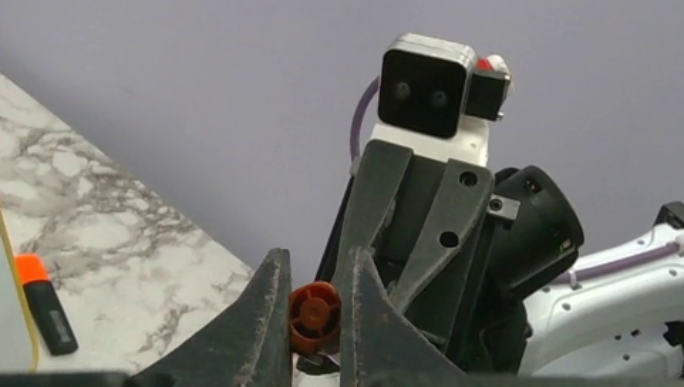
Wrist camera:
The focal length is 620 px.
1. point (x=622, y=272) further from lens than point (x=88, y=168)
nope
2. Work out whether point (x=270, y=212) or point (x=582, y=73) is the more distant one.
I think point (x=270, y=212).
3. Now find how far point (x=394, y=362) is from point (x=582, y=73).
Around 69 centimetres, point to point.
